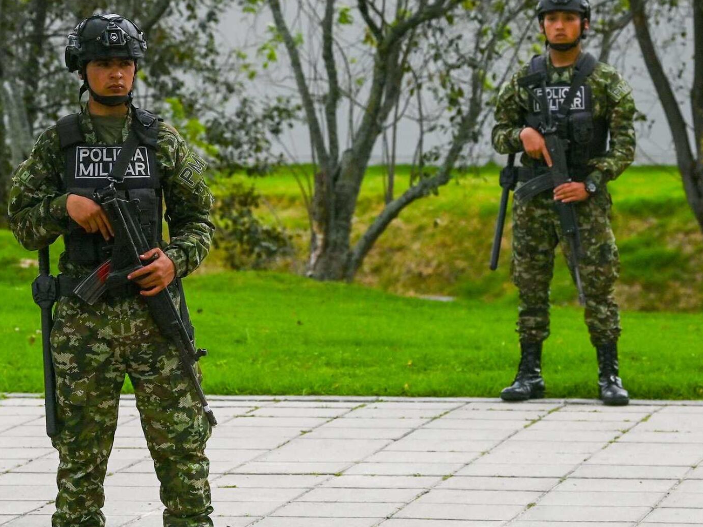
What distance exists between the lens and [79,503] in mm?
10037

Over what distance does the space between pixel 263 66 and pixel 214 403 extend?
2023 cm

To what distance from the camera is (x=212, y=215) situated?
4149 cm

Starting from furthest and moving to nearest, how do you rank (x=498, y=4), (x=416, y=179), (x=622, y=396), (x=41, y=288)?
(x=416, y=179) → (x=498, y=4) → (x=622, y=396) → (x=41, y=288)

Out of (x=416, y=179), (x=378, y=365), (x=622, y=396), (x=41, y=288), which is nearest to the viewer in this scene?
(x=41, y=288)

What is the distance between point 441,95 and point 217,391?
2007cm

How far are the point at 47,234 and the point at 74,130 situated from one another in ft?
1.17

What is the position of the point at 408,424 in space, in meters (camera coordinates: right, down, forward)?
(0.31, 0.89, 16.85)

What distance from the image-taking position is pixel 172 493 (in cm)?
998

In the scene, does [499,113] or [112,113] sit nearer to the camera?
[112,113]

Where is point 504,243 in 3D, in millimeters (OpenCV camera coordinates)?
(2421, -312, 48413)

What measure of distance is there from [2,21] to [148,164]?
3175 cm

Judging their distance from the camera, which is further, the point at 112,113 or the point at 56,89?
the point at 56,89

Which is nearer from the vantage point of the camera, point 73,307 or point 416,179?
point 73,307

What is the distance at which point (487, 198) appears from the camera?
167 ft

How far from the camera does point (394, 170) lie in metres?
46.1

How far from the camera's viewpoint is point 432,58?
123 feet

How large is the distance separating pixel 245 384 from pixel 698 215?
585 inches

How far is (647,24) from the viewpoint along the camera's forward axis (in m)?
33.2

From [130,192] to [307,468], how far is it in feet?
15.6

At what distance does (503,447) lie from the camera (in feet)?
50.3

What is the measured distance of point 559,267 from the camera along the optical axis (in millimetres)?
46827

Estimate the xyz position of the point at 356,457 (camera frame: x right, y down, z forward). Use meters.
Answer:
(0.03, 0.95, 14.89)
